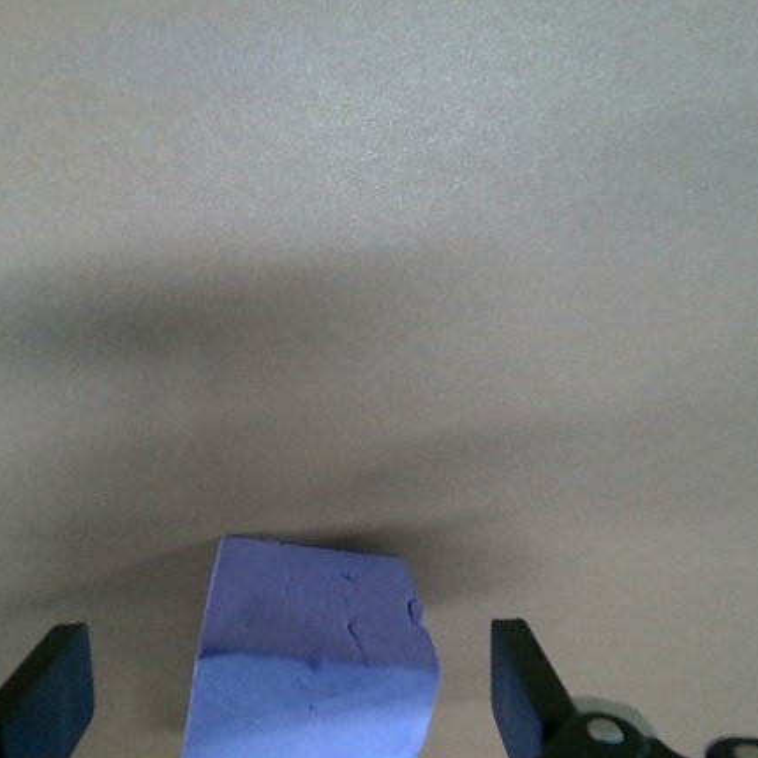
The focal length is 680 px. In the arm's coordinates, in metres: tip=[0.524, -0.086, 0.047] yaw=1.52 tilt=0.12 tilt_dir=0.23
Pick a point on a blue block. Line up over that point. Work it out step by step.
Blue block: at (316, 686)
Spot straight below the gripper: (295, 534)
Gap right in the image ≈ 0.005 m
Gap up in the image ≈ -0.017 m
Image right, in the arm's axes = (cos(yaw), sin(yaw)) = (cos(1.52), sin(1.52)) = (0.051, 0.999)
Image up, in the arm's axes = (-sin(yaw), cos(yaw)) = (-0.999, 0.051)
Move = gap right × image right + gap up × image up = 0.005 × (0.051, 0.999) + (-0.017) × (-0.999, 0.051) = (0.017, 0.004) m
Goal = tip + move = (0.524, -0.086) + (0.017, 0.004) = (0.541, -0.082) m
Length of the move = √(0.017² + 0.004²) = 0.017 m
Lined up before moving (within 0.02 m)? 0.017 < 0.02, so yes
